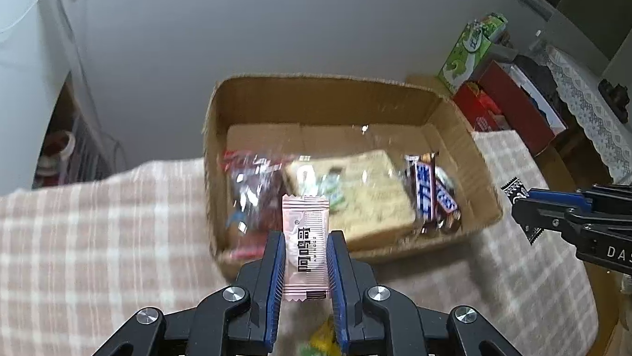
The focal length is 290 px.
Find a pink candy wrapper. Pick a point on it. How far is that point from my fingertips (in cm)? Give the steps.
Where the fingertips would meet: at (305, 240), depth ≈ 13.1 cm
Pink candy wrapper: at (305, 214), depth ≈ 13.1 cm
Ahead = object depth - fingertip depth = 13.1 - 13.1 = 0.0 cm
Right of the fingertips ≈ 0.0 cm
Down from the fingertips ≈ -1.2 cm
Total distance = sqrt(ahead^2 + right^2 + down^2) = sqrt(0.0^2 + 0.0^2 + (-1.2)^2) = 1.2 cm
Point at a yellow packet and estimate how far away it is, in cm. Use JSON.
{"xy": [323, 339], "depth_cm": 18.9}
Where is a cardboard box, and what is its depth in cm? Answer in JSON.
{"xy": [312, 115], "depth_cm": 30.2}
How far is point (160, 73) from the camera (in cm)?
59.8
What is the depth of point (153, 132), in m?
0.75
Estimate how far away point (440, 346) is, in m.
0.06
